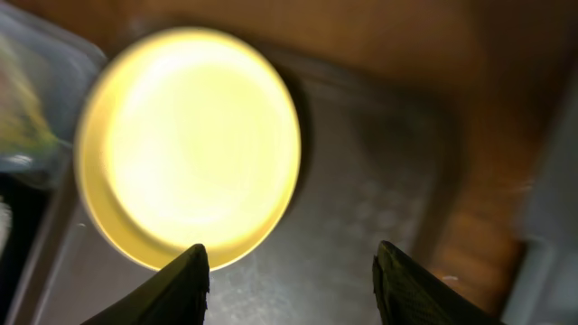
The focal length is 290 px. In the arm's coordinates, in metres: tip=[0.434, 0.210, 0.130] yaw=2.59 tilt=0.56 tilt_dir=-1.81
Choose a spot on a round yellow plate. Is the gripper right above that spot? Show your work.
Round yellow plate: at (190, 141)
Going straight down, the gripper lands at: (319, 224)
Offset right in the image: about -0.107 m
Offset up in the image: about 0.066 m
Image right, in the arm's axes = (cos(yaw), sin(yaw)) = (cos(2.59), sin(2.59)) = (-0.852, 0.524)
Image up, in the arm's axes = (-sin(yaw), cos(yaw)) = (-0.524, -0.852)
Move = offset right * image right + offset up * image up = -0.107 * (-0.852, 0.524) + 0.066 * (-0.524, -0.852) = (0.057, -0.112) m
Target = tip + move = (0.434, 0.210) + (0.057, -0.112) = (0.491, 0.098) m
Length of the move = sqrt(0.057^2 + (-0.112)^2) = 0.126 m
Lined up (within 0.02 m)? 0.126 >= 0.02, so no
